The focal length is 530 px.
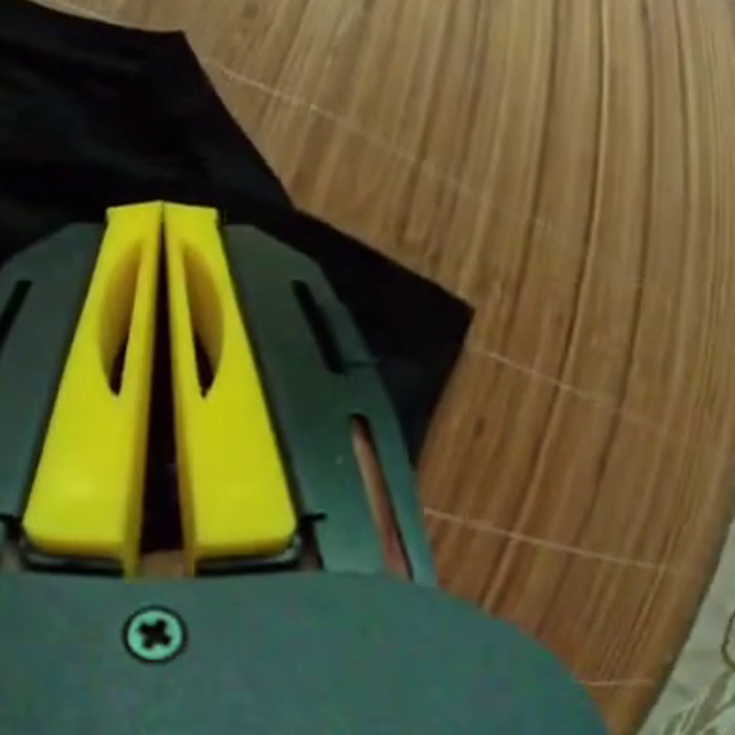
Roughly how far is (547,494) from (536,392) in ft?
0.155

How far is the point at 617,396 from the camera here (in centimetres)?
26.3

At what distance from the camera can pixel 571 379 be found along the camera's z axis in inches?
9.86

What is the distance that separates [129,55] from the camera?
0.153m

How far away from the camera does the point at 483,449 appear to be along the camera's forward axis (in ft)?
0.757

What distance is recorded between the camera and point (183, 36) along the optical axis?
163 millimetres

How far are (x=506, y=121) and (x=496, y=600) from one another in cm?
21.4

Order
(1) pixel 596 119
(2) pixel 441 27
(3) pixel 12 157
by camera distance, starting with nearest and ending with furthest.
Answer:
(3) pixel 12 157, (2) pixel 441 27, (1) pixel 596 119

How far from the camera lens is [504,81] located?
0.236 meters

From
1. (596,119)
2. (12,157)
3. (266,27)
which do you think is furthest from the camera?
(596,119)

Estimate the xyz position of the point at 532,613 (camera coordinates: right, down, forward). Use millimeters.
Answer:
(85, 117, 247)

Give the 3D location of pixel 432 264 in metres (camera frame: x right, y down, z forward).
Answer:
(0.027, -0.040, 0.218)

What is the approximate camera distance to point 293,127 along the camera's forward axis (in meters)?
0.189

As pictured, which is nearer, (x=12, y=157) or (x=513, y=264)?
(x=12, y=157)

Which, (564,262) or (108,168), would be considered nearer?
(108,168)

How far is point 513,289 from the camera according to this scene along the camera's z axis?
0.773ft

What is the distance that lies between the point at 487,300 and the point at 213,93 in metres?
0.141

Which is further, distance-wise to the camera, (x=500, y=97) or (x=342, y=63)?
(x=500, y=97)

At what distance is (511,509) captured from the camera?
23.8cm

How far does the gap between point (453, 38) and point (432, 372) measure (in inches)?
6.06

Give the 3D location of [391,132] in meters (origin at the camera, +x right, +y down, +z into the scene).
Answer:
(0.014, -0.095, 0.208)

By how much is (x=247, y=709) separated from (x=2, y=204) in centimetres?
16.7

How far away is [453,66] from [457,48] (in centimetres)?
1.2
